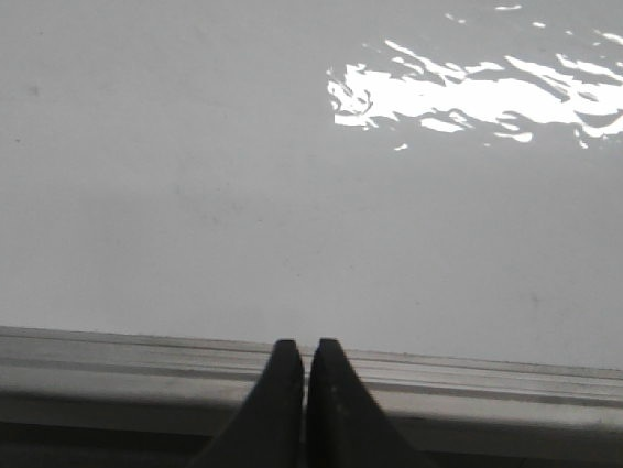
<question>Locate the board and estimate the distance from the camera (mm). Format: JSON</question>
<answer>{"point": [177, 181], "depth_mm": 174}</answer>
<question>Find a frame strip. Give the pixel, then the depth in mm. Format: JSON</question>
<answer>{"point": [122, 367], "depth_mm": 144}</answer>
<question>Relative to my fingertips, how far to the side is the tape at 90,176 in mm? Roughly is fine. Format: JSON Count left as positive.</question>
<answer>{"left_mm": null}</answer>
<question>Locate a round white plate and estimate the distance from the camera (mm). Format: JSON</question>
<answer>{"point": null, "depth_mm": null}</answer>
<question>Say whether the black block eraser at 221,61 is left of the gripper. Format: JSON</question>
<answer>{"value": null}</answer>
